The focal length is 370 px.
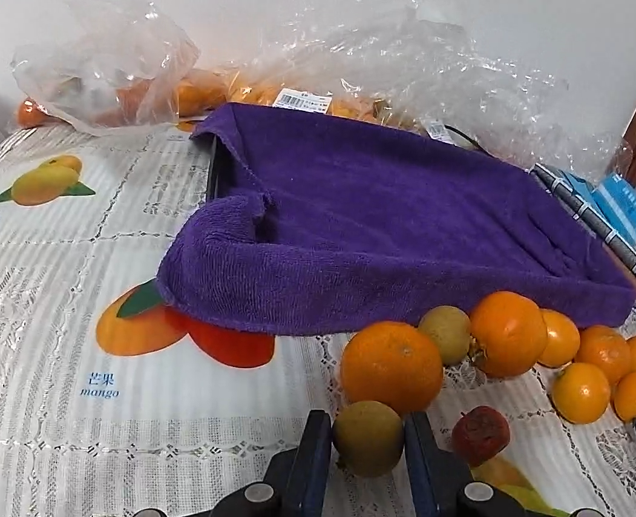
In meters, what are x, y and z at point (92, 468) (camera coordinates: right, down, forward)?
(-0.082, 0.066, 0.096)

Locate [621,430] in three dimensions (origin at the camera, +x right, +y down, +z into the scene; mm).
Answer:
(187, 99, 154)

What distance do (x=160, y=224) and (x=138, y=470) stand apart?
141 millimetres

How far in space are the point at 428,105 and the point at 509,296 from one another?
33.9 cm

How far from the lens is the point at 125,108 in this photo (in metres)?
0.279

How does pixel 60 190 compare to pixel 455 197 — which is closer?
pixel 60 190

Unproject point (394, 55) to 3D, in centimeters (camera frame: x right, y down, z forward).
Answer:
(8.7, -26.6, 42.4)

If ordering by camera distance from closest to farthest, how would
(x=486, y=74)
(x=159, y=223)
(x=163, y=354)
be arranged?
(x=163, y=354) < (x=159, y=223) < (x=486, y=74)

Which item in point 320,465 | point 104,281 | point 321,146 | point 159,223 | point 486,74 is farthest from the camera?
point 486,74

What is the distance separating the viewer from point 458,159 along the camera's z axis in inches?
14.17

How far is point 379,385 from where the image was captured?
0.127m

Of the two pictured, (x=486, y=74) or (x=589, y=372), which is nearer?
(x=589, y=372)

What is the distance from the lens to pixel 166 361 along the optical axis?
0.139 m

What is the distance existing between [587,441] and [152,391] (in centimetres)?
21.9

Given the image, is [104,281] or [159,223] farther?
[159,223]

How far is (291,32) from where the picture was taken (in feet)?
1.324

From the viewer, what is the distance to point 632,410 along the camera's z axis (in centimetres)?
14.9

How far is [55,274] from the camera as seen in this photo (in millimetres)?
161

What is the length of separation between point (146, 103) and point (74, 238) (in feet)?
0.549

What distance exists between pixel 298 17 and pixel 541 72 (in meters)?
0.381

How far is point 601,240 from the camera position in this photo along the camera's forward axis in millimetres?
308

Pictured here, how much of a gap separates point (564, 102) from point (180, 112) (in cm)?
58.9

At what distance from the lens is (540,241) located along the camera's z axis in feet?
1.005
